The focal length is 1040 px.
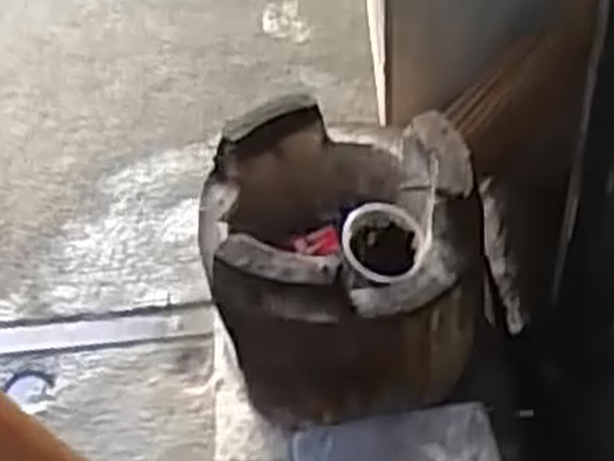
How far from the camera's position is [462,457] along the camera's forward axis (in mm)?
1043

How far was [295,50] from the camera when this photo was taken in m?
2.401

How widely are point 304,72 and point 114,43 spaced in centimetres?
57.8

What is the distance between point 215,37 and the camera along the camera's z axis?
7.750 ft

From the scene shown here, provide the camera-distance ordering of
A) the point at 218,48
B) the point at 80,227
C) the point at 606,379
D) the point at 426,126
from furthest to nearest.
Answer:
the point at 218,48 > the point at 80,227 > the point at 606,379 > the point at 426,126

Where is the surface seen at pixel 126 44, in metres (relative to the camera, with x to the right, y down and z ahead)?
(-0.436, -0.450, 2.556)

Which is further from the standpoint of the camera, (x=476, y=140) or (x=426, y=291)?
(x=476, y=140)

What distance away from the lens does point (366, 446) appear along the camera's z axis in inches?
42.16

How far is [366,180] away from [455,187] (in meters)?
0.218

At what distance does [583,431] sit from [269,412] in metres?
0.618

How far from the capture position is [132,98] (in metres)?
2.205

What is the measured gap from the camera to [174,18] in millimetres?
2459

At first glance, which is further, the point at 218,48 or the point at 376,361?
the point at 218,48

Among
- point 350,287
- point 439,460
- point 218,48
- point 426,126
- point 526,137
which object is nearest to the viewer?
point 439,460

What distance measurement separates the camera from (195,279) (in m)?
1.819

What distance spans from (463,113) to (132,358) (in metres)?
0.693

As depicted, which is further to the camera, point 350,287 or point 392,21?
point 392,21

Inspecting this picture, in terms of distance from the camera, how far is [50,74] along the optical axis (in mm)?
2347

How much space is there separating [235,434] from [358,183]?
0.361 meters

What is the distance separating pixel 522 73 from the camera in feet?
4.626

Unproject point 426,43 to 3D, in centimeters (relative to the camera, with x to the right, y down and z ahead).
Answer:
(17.2, -26.7, 148.7)

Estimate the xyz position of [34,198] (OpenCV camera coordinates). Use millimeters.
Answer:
(-537, -63, 2084)

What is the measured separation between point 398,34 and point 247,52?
88.6 centimetres
